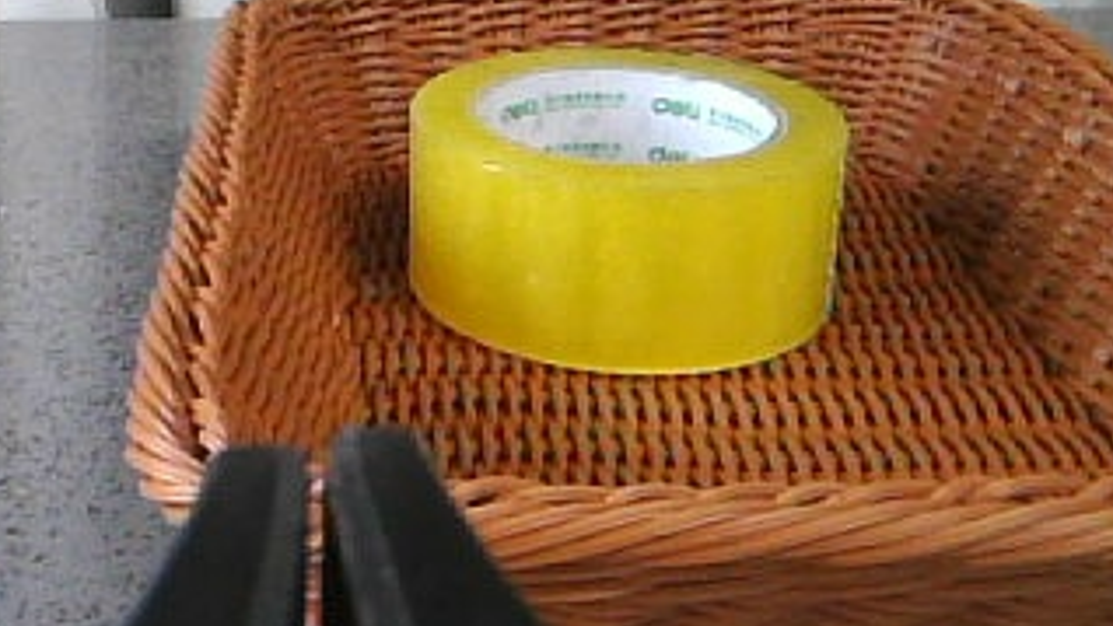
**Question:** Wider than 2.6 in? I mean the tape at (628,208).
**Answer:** yes

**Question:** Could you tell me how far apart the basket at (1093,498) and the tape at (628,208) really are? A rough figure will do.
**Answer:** The distance is about 6 in.

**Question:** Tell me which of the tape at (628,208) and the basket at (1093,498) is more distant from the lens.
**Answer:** The tape is farther.

